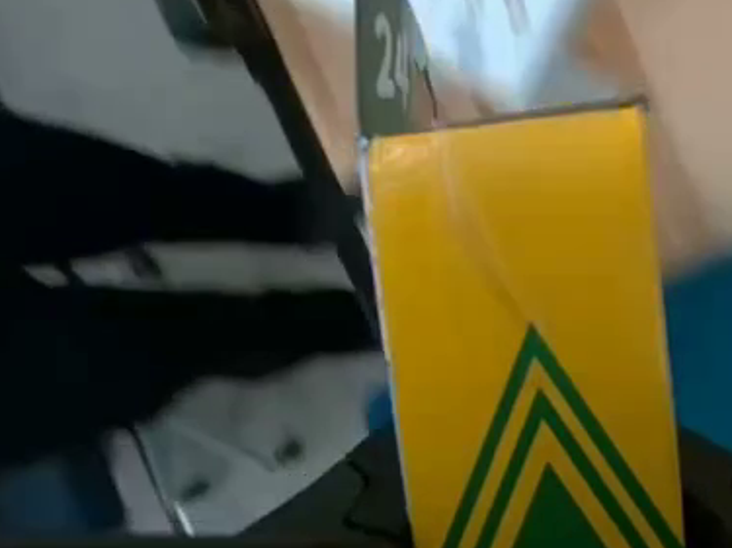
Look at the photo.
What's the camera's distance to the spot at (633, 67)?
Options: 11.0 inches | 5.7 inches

11.0 inches

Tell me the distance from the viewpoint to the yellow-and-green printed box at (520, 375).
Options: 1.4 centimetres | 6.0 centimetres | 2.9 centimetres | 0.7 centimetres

6.0 centimetres

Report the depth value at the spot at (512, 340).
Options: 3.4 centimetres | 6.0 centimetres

6.0 centimetres

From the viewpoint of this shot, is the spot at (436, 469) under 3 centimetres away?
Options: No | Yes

No

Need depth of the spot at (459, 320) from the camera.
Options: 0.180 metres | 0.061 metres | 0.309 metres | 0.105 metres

0.061 metres

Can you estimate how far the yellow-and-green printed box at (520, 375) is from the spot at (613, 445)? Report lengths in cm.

1.2 centimetres

